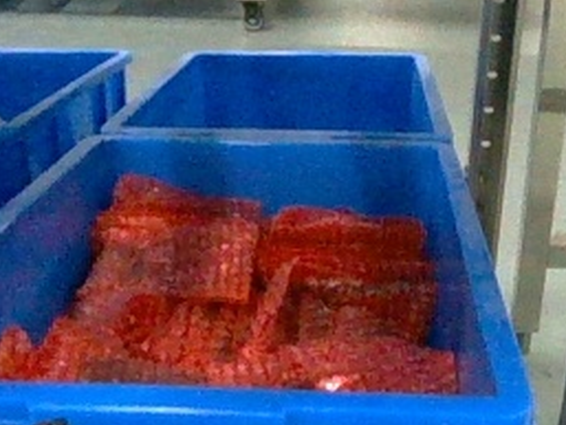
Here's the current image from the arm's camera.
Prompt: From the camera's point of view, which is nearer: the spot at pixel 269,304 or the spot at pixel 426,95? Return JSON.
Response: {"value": "spot at pixel 269,304"}

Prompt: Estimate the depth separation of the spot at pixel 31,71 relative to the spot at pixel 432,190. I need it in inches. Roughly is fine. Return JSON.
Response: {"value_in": 20}

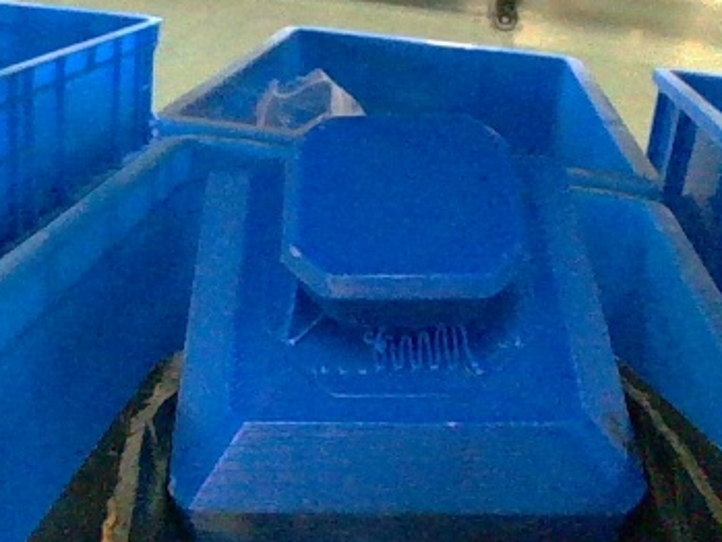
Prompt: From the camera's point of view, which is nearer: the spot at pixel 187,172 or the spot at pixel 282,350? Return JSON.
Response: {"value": "spot at pixel 282,350"}

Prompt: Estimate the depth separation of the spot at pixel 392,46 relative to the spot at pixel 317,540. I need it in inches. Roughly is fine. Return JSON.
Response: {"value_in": 34}

